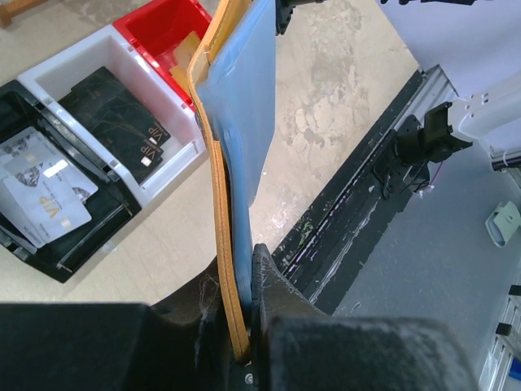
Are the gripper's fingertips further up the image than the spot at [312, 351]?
Yes.
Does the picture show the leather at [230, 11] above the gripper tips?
Yes.
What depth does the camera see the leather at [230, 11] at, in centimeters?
~11.6 cm.
